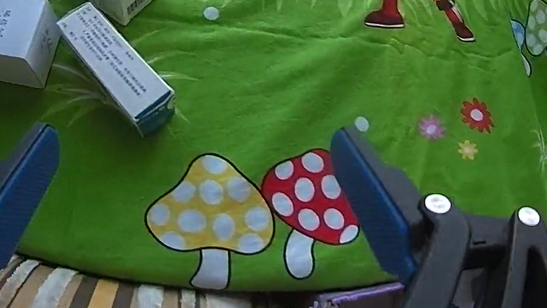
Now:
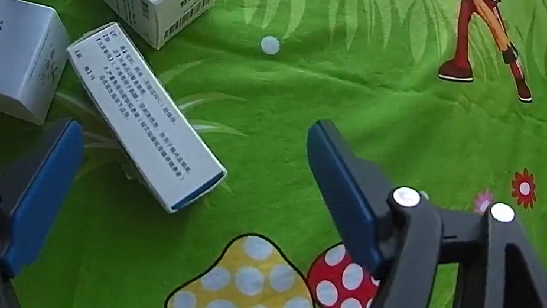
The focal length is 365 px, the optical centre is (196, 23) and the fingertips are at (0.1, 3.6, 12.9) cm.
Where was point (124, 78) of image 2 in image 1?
[97, 36]
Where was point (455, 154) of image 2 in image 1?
[390, 86]
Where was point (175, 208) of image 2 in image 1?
[146, 134]
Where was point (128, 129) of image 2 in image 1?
[103, 69]
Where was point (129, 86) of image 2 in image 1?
[101, 40]
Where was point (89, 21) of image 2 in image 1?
[72, 7]
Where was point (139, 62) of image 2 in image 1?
[107, 25]
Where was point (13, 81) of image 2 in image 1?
[21, 48]
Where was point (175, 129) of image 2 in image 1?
[134, 65]
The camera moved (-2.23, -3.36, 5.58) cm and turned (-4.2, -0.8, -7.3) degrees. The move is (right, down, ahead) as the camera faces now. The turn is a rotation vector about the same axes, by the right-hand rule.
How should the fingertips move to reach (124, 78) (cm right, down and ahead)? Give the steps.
In image 1: (97, 36)
Lens distortion: small
Without the rotation = (97, 36) rotated by (4.2, 0.8, 7.3) degrees = (103, -3)
Disparity in y = -3 − 78 = -81 px
Pixels from centre = -3 − 23 = -26 px
Depth = (focal length × move down − pixels from centre × move ahead) / disparity = (365 × (-3.36) − (-26) × 5.58) / (-81) = (-1226.4 − (-145.08)) / (-81) = -1081.32 / (-81) = 13.3 cm
Right of the camera = (x − centre x) × depth / focal length = (124 − 196) × 13.3 / 365 = -2.6 cm
Down from the camera = (y − centre y) × depth / focal length = (78 − 23) × 13.3 / 365 = 2.0 cm
Offset = (right, down, depth) − fingertips = (-2.6, 2.0, 13.3) − (0.1, 3.6, 12.9) = (-2.7, -1.6, 0.4) cm
Between the fingers? maybe
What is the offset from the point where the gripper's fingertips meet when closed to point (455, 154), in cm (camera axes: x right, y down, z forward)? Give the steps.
In image 1: (390, 86)
Lens distortion: too large to triangulate
Depth by eye ≈ 16.2 cm
Right of the camera ≈ 15.0 cm
Down from the camera ≈ 7.6 cm
Offset = (right, down, depth) − fingertips = (15.0, 7.6, 16.2) − (0.1, 3.6, 12.9) = (14.9, 4.0, 3.3) cm
Between the fingers? no
